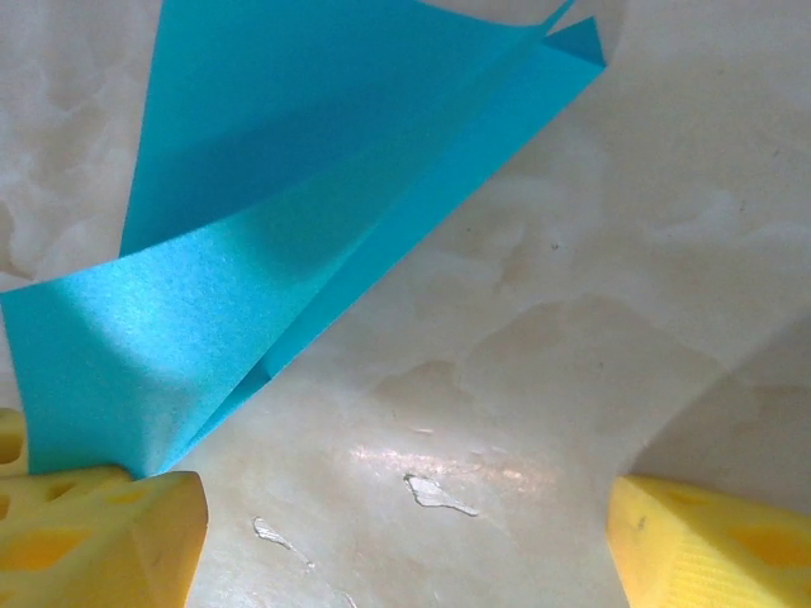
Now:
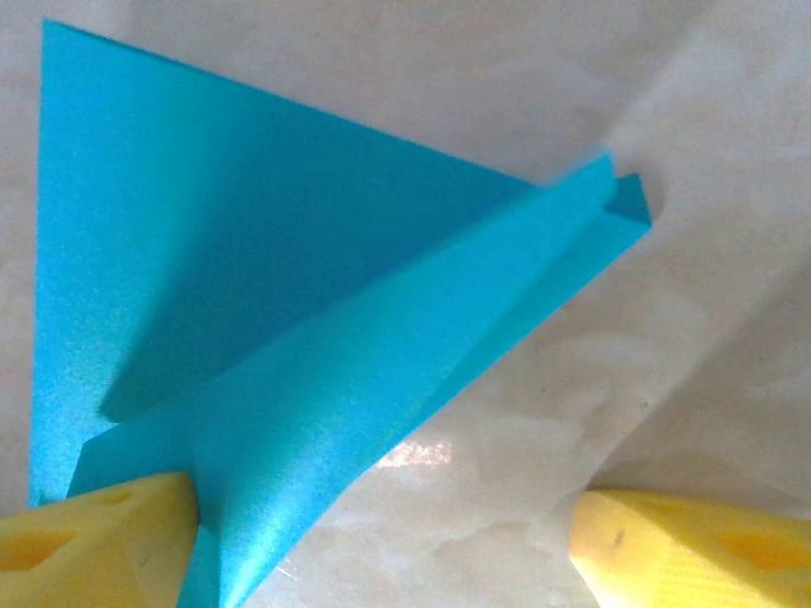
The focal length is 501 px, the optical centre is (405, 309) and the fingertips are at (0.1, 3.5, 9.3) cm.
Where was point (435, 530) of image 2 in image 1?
[378, 363]
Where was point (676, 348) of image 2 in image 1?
[589, 192]
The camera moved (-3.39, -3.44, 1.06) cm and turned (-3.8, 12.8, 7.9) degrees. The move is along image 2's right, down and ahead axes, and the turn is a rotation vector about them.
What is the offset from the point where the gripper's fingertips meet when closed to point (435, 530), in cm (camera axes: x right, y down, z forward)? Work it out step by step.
Match in image 1: (378, 363)
Lens distortion: small
Without the rotation = (378, 363) rotated by (3.8, -12.8, -7.9) degrees = (269, 342)
Disparity in y = 342 - 530 = -188 px
Pixels from centre = 342 - 309 = 33 px
Depth = (focal length × move down - pixels from centre × move ahead) / disparity = (501 × (-3.44) - 33 × 1.06) / (-188) = (-1723.44 - 34.98) / (-188) = -1758.42 / (-188) = 9.4 cm
Right of the camera = (x - centre x) × depth / focal length = (435 - 405) × 9.4 / 501 = 0.6 cm
Down from the camera = (y - centre y) × depth / focal length = (530 - 309) × 9.4 / 501 = 4.1 cm
From the fingertips = (right, down, depth) - fingertips = (0.6, 4.1, 9.4) - (0.1, 3.5, 9.3) = (0.5, 0.6, 0.1) cm
Between the fingers? yes
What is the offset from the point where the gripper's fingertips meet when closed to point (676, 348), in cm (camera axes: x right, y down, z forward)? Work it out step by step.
Match in image 1: (589, 192)
Lens distortion: small
Without the rotation = (589, 192) rotated by (3.8, -12.8, -7.9) degrees = (453, 147)
Disparity in x = 453 - 676 = -223 px
Pixels from centre = 453 - 405 = 48 px
Depth = (focal length × move right - pixels from centre × move ahead) / disparity = (501 × (-3.39) - 48 × 1.06) / (-223) = (-1698.39 - 50.88) / (-223) = -1749.27 / (-223) = 7.8 cm
Right of the camera = (x - centre x) × depth / focal length = (676 - 405) × 7.8 / 501 = 4.2 cm
Down from the camera = (y - centre y) × depth / focal length = (348 - 309) × 7.8 / 501 = 0.6 cm
From the fingertips = (right, down, depth) - fingertips = (4.2, 0.6, 7.8) - (0.1, 3.5, 9.3) = (4.1, -2.9, -1.5) cm
Between the fingers? no
